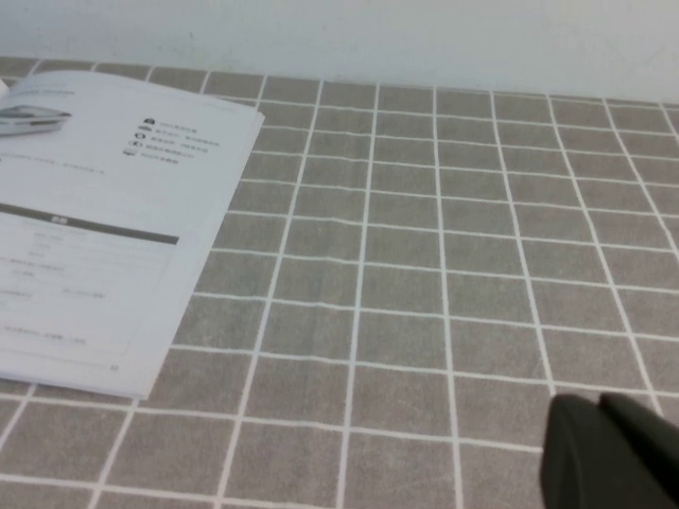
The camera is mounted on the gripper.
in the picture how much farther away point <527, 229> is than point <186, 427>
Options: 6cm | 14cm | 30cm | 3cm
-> 14cm
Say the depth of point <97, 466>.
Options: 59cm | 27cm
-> 27cm
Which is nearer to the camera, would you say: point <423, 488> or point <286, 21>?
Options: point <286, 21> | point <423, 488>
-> point <423, 488>
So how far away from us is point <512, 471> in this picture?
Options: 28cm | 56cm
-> 28cm
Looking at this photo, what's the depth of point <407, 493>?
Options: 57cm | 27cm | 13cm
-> 27cm
